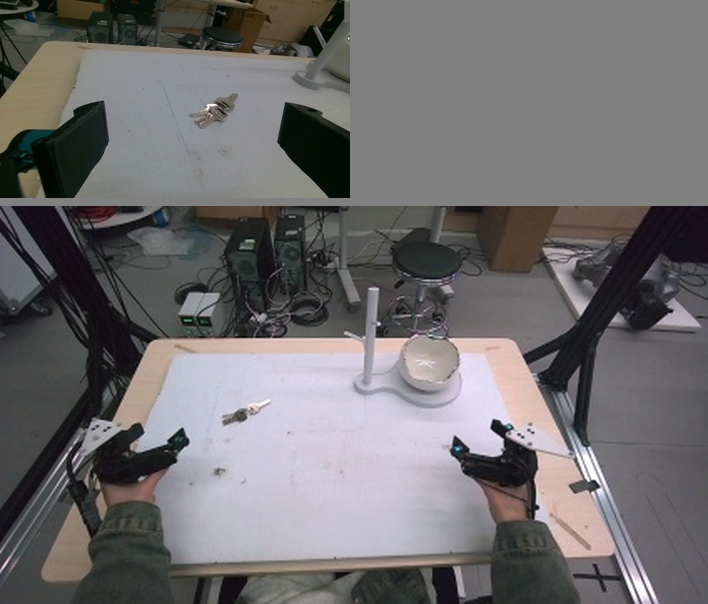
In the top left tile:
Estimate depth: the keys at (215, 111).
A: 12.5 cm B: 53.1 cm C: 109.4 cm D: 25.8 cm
D
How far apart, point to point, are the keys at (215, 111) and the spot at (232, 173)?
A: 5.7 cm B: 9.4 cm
B
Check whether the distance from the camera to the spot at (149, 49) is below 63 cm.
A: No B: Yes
B
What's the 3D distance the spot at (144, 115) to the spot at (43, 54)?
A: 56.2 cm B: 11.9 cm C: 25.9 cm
C
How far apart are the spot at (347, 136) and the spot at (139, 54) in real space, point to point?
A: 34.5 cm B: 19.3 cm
A
